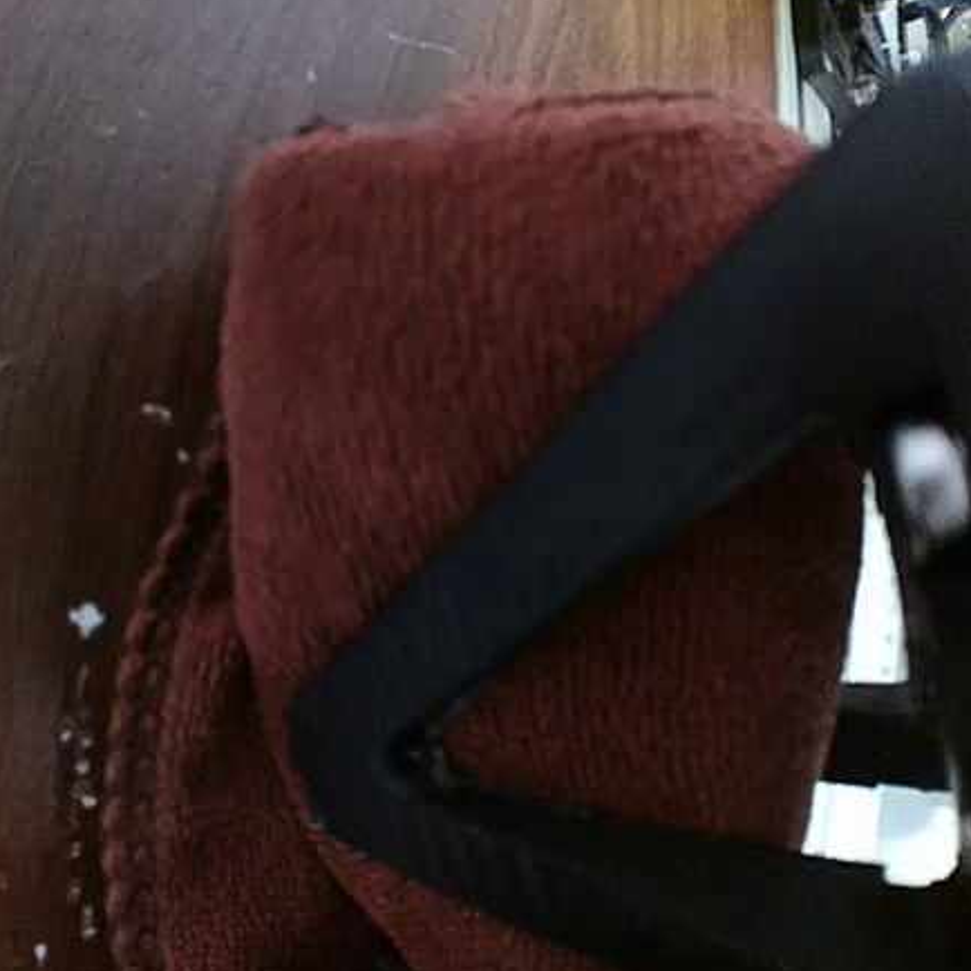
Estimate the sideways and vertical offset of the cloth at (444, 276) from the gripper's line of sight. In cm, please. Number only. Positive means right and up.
-1.0, +8.0
